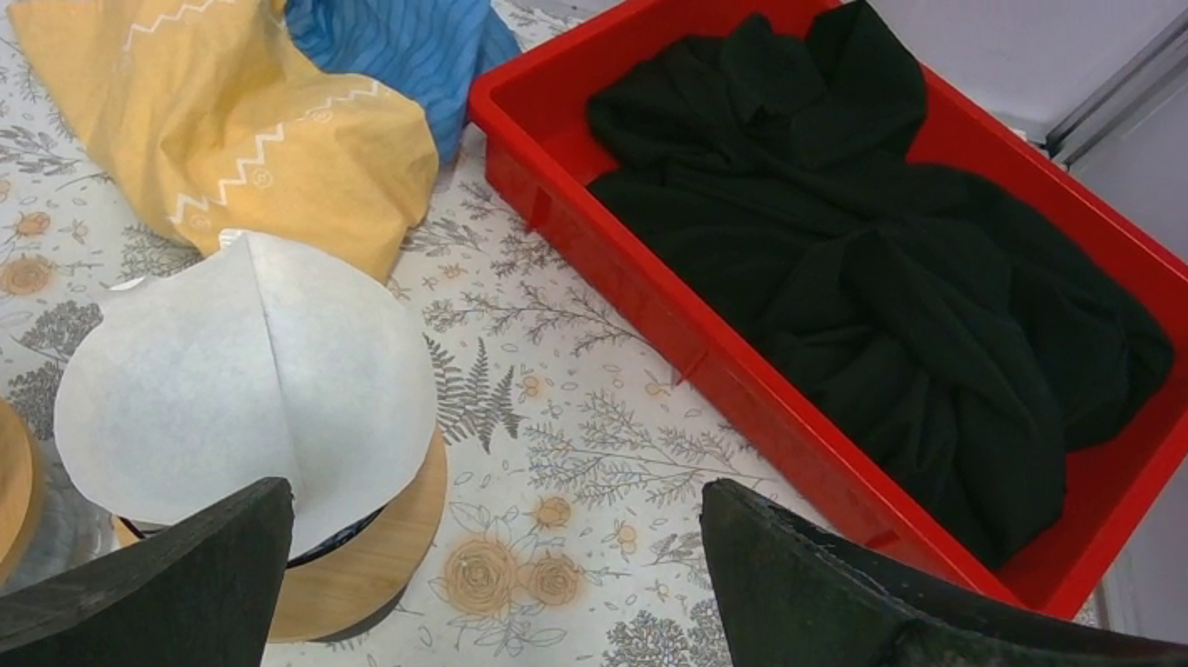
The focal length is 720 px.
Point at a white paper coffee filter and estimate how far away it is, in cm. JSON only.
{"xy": [249, 374], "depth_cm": 20.1}
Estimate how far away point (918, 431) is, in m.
0.383
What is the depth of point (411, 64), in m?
0.453
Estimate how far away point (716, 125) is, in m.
0.467
